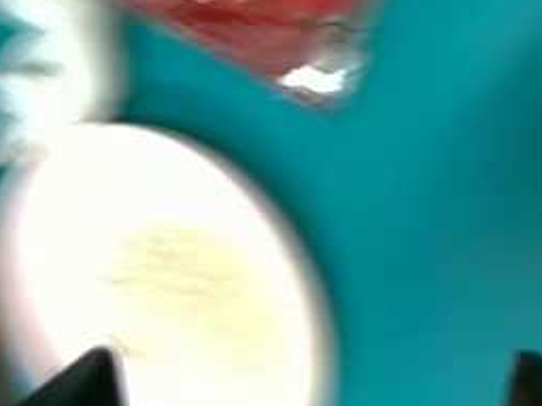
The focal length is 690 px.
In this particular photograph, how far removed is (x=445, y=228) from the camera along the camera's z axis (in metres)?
0.267

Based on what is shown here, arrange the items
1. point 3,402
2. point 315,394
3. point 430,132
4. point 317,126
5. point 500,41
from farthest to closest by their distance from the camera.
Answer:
1. point 3,402
2. point 315,394
3. point 317,126
4. point 430,132
5. point 500,41

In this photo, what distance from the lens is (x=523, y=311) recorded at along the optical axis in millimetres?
262

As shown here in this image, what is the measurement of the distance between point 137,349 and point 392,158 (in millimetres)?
173

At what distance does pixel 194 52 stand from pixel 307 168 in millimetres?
71

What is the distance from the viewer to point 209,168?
0.293m

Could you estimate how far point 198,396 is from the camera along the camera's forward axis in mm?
349

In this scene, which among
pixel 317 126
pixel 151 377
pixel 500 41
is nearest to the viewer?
pixel 500 41

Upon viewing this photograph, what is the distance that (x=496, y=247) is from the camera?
0.259m

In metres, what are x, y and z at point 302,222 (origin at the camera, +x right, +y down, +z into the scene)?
(0.014, 0.008, 0.297)

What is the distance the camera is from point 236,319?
1.052 feet

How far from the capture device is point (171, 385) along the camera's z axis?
0.356m

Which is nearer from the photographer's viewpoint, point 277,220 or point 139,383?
point 277,220

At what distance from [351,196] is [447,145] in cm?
4.6

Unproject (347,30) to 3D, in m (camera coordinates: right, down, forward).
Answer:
(0.029, -0.065, 0.254)

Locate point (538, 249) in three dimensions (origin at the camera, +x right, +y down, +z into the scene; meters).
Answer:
(0.099, 0.017, 0.252)

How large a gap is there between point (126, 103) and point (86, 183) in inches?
1.76

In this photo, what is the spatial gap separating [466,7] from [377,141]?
6.2 centimetres

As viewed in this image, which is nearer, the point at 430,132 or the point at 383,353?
the point at 430,132

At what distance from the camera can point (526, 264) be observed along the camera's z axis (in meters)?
0.256

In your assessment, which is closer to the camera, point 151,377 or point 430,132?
point 430,132

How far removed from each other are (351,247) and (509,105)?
0.291ft

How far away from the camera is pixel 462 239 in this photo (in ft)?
0.869
